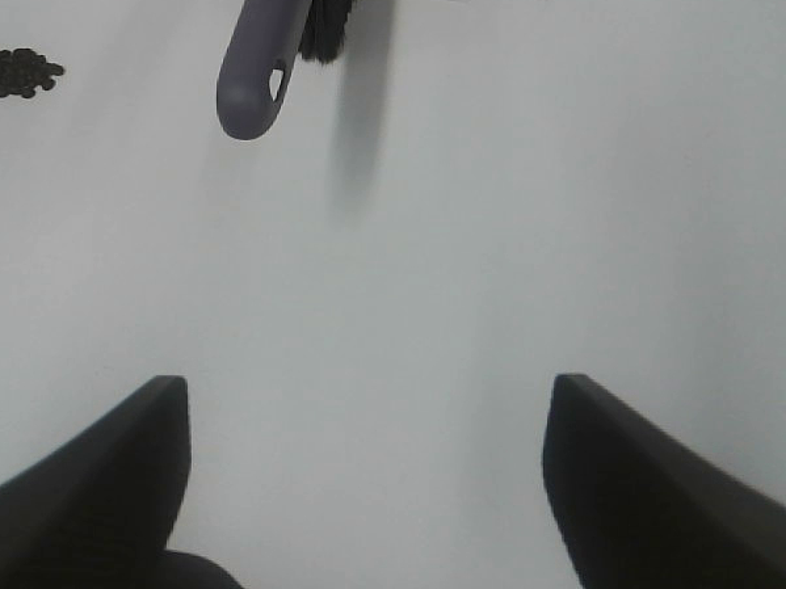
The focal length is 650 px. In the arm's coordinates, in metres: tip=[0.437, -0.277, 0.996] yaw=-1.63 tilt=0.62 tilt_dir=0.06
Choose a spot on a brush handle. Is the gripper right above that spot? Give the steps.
Brush handle: at (261, 51)
Spot straight below the gripper: (394, 420)
Gap right in the image ≈ -0.057 m
Gap up in the image ≈ 0.163 m
Image right, in the arm's axes = (cos(yaw), sin(yaw)) = (cos(-1.63), sin(-1.63)) = (-0.059, -0.998)
Image up, in the arm's axes = (-sin(yaw), cos(yaw)) = (0.998, -0.059)
Move = gap right × image right + gap up × image up = -0.057 × (-0.059, -0.998) + 0.163 × (0.998, -0.059) = (0.166, 0.047) m
New position = tip + move = (0.437, -0.277) + (0.166, 0.047) = (0.603, -0.230) m
Distance to move = √(0.166² + 0.047²) = 0.173 m
Lined up (within 0.02 m)? 0.173 ≥ 0.02, so no
